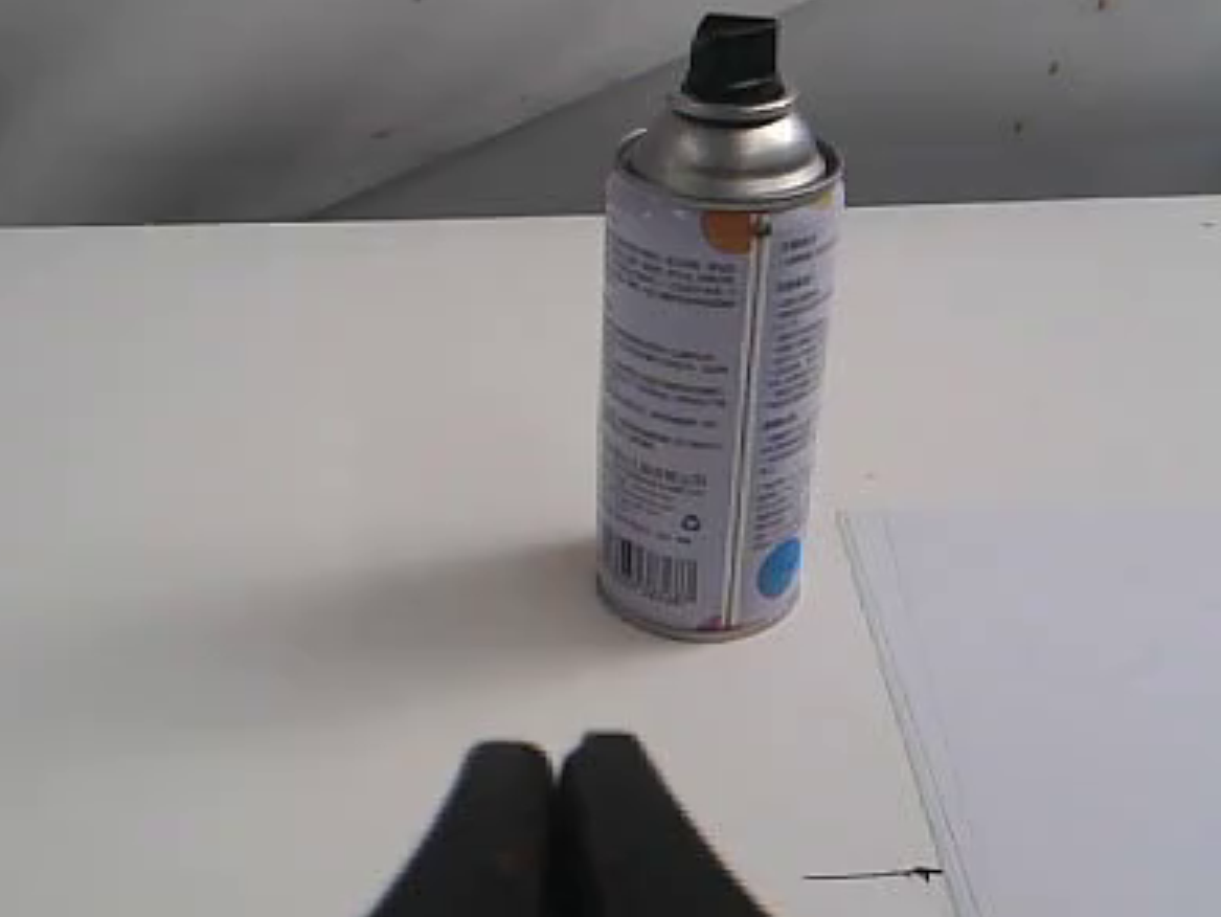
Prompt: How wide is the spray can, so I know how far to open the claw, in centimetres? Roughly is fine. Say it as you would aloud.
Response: Six centimetres

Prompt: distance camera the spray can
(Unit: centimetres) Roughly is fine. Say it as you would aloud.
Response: Thirty-eight centimetres

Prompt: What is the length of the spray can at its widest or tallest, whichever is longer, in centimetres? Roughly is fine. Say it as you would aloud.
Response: Sixteen centimetres

